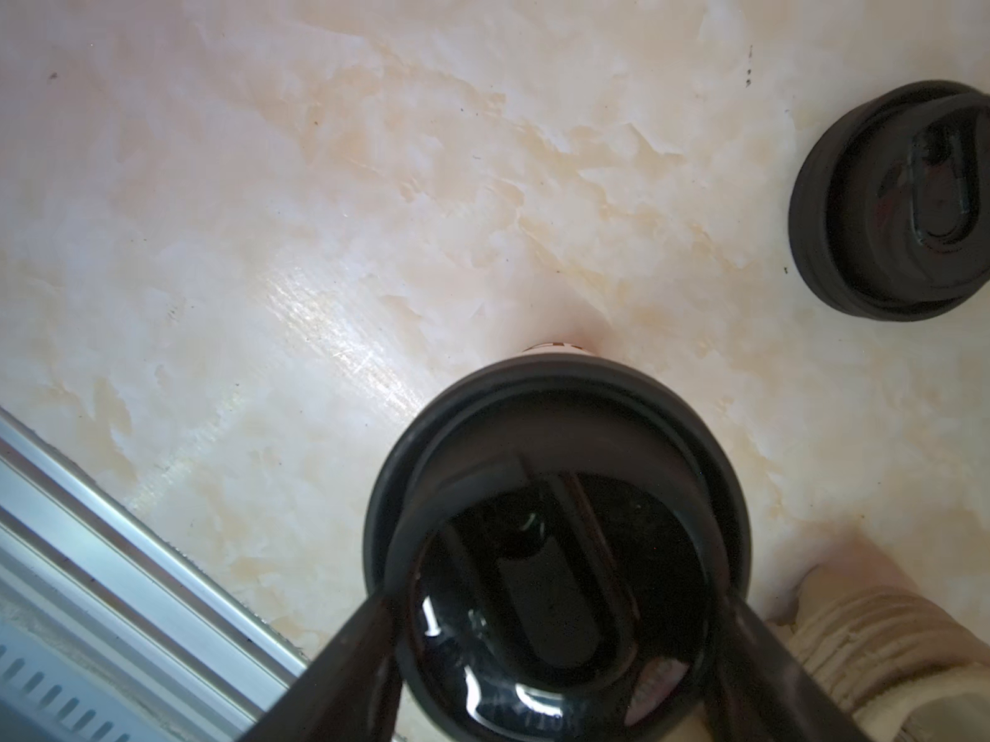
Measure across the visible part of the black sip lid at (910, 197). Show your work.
Actual span: about 8.4 cm
Edges: (867, 103), (960, 303)
Apparent span = sqrt((960 - 867)^2 + (303 - 103)^2) = 221 px
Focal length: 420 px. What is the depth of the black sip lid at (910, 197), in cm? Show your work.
Depth = focal length * actual span / apparent span = 420 * 8.4 / 221 = 16.0 cm
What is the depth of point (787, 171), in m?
0.185
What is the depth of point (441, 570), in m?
0.081
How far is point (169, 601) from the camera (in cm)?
22.0
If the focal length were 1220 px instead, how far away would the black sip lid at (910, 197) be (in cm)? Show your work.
Depth = focal length * actual span / apparent span = 1220 * 8.4 / 221 = 46.4 cm
